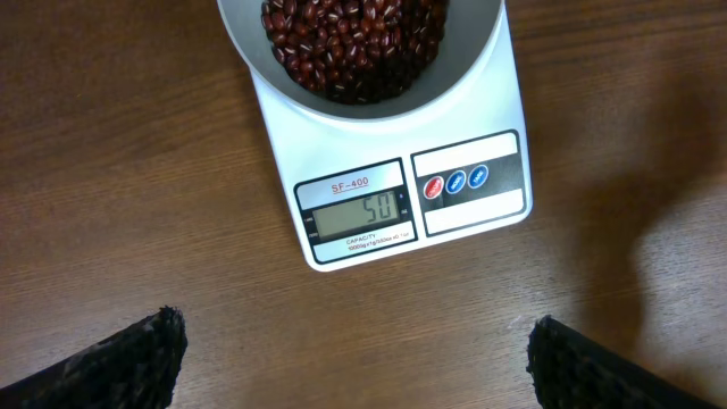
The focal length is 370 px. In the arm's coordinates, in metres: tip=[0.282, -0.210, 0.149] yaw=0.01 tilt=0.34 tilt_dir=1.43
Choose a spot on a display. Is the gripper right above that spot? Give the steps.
Display: at (372, 210)
Spot straight below the gripper: (350, 232)
Error right in the picture ≈ 0.013 m
Error up in the picture ≈ 0.014 m
Picture right, in the arm's axes = (cos(yaw), sin(yaw)) = (cos(0.01), sin(0.01)) = (1.000, 0.010)
Picture up, in the arm's axes = (-sin(yaw), cos(yaw)) = (-0.010, 1.000)
Move = error right · picture right + error up · picture up = 0.013 · (1.000, 0.010) + 0.014 · (-0.010, 1.000) = (0.013, 0.014) m
New position = tip + move = (0.282, -0.210) + (0.013, 0.014) = (0.295, -0.196) m
Distance to move = √(0.013² + 0.014²) = 0.019 m
Lined up (within 0.02 m)? 0.019 < 0.02, so yes
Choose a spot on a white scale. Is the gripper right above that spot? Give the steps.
White scale: at (407, 189)
Spot straight below the gripper: (350, 232)
Error right in the picture ≈ 0.035 m
Error up in the picture ≈ 0.028 m
Picture right, in the arm's axes = (cos(yaw), sin(yaw)) = (cos(0.01), sin(0.01)) = (1.000, 0.010)
Picture up, in the arm's axes = (-sin(yaw), cos(yaw)) = (-0.010, 1.000)
Move = error right · picture right + error up · picture up = 0.035 · (1.000, 0.010) + 0.028 · (-0.010, 1.000) = (0.035, 0.028) m
New position = tip + move = (0.282, -0.210) + (0.035, 0.028) = (0.317, -0.182) m
Distance to move = √(0.035² + 0.028²) = 0.045 m
Lined up (within 0.02 m)? 0.045 ≥ 0.02, so no
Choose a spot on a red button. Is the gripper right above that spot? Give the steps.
Red button: at (435, 185)
Spot straight below the gripper: (350, 232)
Error right in the picture ≈ 0.053 m
Error up in the picture ≈ 0.029 m
Picture right, in the arm's axes = (cos(yaw), sin(yaw)) = (cos(0.01), sin(0.01)) = (1.000, 0.010)
Picture up, in the arm's axes = (-sin(yaw), cos(yaw)) = (-0.010, 1.000)
Move = error right · picture right + error up · picture up = 0.053 · (1.000, 0.010) + 0.029 · (-0.010, 1.000) = (0.053, 0.030) m
New position = tip + move = (0.282, -0.210) + (0.053, 0.030) = (0.335, -0.180) m
Distance to move = √(0.053² + 0.030²) = 0.061 m
Lined up (within 0.02 m)? 0.061 ≥ 0.02, so no
